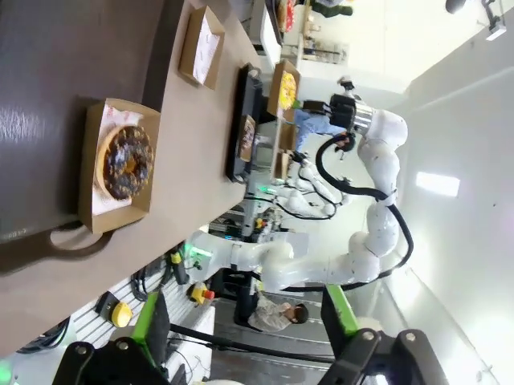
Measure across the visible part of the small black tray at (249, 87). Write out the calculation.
Actual span: about 40.2 cm
Opposite edges: (237, 182), (252, 65)
Span in the image = sqrt((252 - 237)^2 + (182 - 65)^2) = 118 px
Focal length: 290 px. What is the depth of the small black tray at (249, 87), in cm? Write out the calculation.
Distance from the camera = focal length * actual span / span in the image = 290 * 40.2 / 118 = 98.8 cm
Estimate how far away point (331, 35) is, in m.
3.850
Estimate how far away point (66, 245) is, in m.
0.279
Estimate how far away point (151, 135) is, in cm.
38.5
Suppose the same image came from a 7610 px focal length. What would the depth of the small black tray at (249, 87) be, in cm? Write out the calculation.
Distance from the camera = focal length * actual span / span in the image = 7610 * 40.2 / 118 = 2592.6 cm
